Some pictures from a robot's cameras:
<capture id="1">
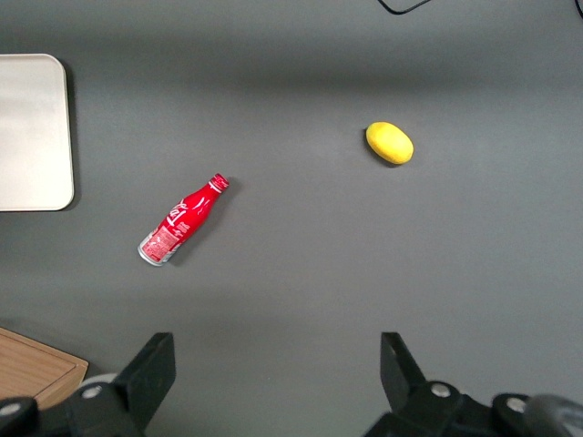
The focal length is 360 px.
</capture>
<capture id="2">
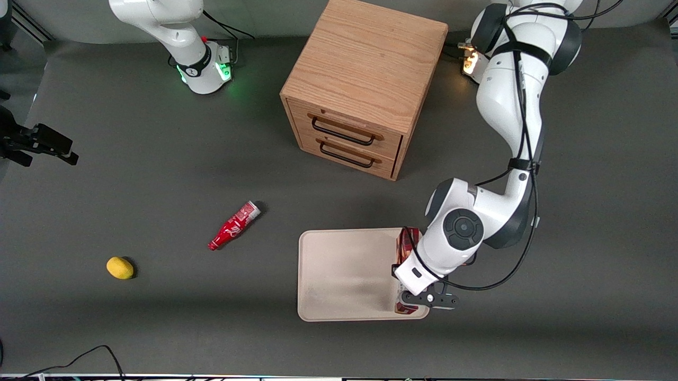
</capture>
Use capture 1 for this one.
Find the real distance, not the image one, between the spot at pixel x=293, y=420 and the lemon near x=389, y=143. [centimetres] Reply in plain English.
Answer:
Close to 50 centimeters.
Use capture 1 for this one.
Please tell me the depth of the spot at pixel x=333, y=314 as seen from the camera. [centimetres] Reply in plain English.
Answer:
Close to 61 centimeters.
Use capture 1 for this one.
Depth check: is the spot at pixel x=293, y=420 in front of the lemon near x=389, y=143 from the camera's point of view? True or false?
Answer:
False.
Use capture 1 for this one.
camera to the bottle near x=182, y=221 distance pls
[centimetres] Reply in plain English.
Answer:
That's 55 centimeters.
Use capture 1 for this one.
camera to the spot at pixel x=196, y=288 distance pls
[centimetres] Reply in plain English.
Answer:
Close to 61 centimeters.
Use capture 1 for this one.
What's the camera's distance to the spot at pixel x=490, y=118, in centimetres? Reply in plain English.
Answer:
58 centimeters from the camera.
